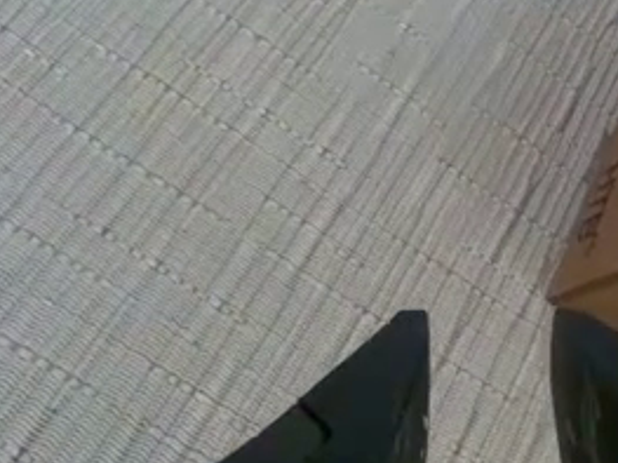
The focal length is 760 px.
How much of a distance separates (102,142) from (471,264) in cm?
11.3

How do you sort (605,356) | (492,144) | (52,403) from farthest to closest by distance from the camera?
(492,144), (52,403), (605,356)

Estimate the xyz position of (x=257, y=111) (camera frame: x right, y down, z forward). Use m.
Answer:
(-0.015, -0.036, 0.228)

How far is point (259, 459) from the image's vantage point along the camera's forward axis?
6.5cm

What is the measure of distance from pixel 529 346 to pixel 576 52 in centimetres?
11.1

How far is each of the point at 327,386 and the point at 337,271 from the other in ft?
0.461

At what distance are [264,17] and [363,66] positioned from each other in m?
0.034

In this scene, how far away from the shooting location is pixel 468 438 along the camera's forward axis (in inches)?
8.50

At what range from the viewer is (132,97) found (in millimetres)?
220

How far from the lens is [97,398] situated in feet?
0.643

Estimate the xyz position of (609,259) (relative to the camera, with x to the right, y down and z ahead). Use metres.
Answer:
(0.085, 0.008, 0.208)

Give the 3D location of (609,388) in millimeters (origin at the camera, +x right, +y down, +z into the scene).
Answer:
(31, 16, 76)

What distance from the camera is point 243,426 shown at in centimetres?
20.2

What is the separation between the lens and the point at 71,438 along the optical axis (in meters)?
0.192

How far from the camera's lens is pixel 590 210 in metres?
0.241

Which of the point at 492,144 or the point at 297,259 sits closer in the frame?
the point at 297,259

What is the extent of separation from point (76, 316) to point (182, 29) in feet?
0.291

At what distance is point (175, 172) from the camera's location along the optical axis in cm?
21.6

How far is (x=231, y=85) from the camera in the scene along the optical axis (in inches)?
8.98

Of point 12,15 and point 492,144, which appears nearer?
point 12,15

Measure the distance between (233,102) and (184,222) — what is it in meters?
0.040

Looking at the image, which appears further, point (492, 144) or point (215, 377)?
point (492, 144)

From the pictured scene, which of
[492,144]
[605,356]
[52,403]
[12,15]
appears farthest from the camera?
[492,144]
